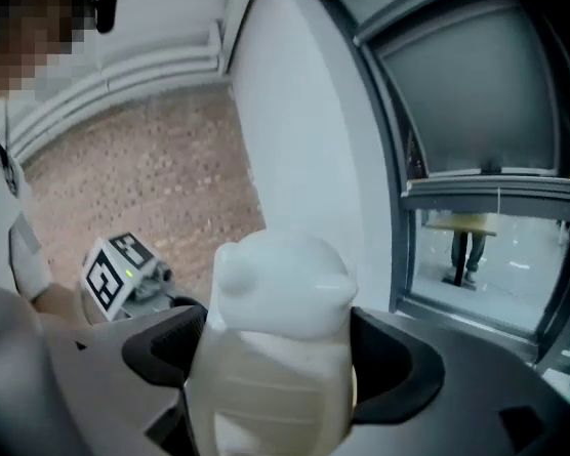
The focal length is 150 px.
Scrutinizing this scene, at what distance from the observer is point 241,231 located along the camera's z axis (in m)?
1.463

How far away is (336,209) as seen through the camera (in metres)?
0.677

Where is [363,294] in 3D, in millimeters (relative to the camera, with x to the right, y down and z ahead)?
(368, 308, 651)

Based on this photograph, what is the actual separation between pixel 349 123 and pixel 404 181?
1.187 feet

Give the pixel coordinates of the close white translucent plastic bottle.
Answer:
(274,380)

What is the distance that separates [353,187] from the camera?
0.566 meters

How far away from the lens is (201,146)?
1229mm

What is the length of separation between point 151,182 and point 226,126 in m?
0.882

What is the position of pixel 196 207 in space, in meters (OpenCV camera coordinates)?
(-0.795, -0.189, 1.262)

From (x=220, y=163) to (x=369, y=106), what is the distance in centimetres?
125.1

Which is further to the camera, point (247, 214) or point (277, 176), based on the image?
point (247, 214)

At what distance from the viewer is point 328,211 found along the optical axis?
72.7 cm

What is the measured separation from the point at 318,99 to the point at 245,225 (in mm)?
1192

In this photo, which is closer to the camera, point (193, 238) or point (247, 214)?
point (193, 238)

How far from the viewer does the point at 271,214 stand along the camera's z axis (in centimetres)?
133.3

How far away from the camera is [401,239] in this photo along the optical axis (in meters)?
0.679

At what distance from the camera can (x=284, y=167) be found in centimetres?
94.2

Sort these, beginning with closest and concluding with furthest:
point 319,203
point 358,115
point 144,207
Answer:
point 358,115 < point 319,203 < point 144,207
